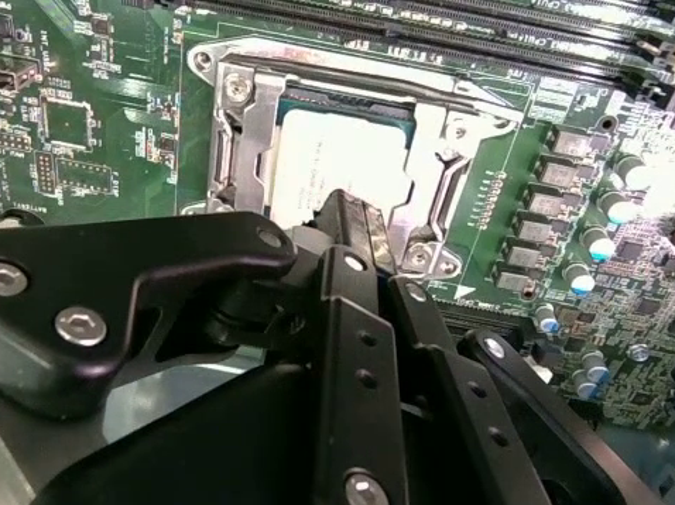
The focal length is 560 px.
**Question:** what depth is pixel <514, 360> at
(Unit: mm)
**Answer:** Its depth is about 119 mm.

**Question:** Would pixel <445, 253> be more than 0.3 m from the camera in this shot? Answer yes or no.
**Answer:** no

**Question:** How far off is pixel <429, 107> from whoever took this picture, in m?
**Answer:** Looks like 0.171 m.

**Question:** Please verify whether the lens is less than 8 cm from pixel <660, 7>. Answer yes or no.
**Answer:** no

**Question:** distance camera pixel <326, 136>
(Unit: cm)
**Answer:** That's 17.4 cm.

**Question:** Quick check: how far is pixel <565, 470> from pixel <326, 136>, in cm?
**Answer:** roughly 11.5 cm

